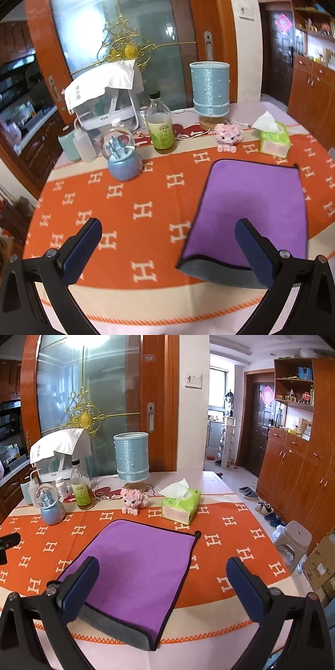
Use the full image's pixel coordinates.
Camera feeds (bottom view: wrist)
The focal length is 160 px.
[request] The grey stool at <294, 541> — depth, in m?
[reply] 0.883 m
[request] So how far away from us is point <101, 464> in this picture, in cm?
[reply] 82.8 cm
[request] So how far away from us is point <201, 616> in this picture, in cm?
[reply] 26.2 cm
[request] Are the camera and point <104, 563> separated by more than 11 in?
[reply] yes
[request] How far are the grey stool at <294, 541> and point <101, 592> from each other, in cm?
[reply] 126.1 cm
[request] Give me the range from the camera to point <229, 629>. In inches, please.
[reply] 9.0 in
